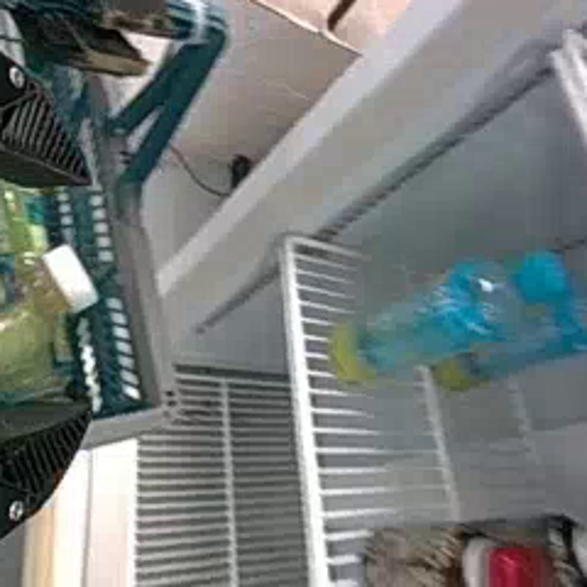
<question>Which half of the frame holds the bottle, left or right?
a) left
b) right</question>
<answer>b</answer>
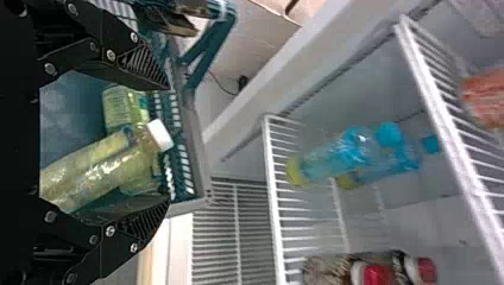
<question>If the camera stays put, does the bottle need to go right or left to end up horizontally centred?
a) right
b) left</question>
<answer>b</answer>
